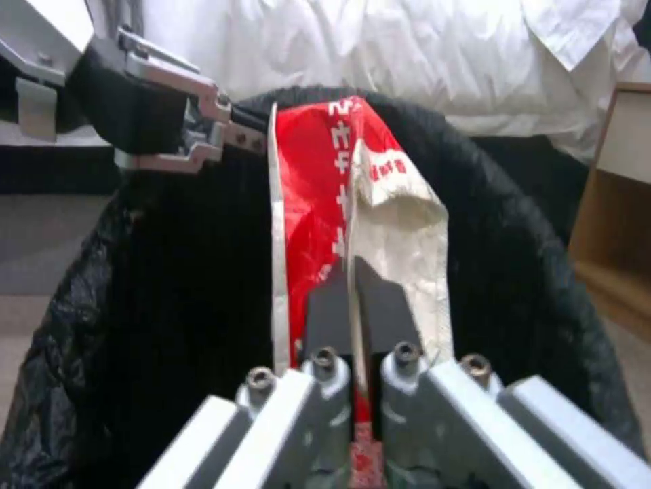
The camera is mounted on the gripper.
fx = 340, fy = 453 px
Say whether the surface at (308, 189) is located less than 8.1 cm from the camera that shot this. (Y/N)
N
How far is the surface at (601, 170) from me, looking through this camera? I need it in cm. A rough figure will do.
87 cm
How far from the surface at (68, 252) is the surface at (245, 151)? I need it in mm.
612 mm
